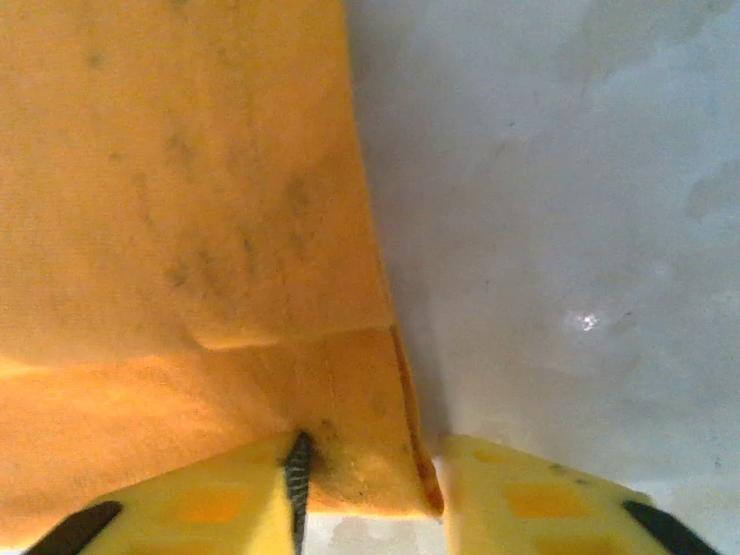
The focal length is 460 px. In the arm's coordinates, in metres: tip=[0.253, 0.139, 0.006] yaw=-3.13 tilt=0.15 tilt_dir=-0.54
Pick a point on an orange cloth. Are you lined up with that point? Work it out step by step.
Orange cloth: at (174, 231)
Where the gripper would land: (373, 454)
Error right in the image ≈ -0.031 m
Error up in the image ≈ 0.048 m
Image right, in the arm's axes = (cos(yaw), sin(yaw)) = (cos(-3.13), sin(-3.13)) = (-1.000, -0.012)
Image up, in the arm's axes = (-sin(yaw), cos(yaw)) = (0.012, -1.000)
Move = error right × image right + error up × image up = -0.031 × (-1.000, -0.012) + 0.048 × (0.012, -1.000) = (0.032, -0.048) m
New position = tip + move = (0.253, 0.139) + (0.032, -0.048) = (0.285, 0.091) m
Length of the move = √(0.032² + (-0.048)²) = 0.058 m
Lined up (within 0.02 m)? 0.058 ≥ 0.02, so no
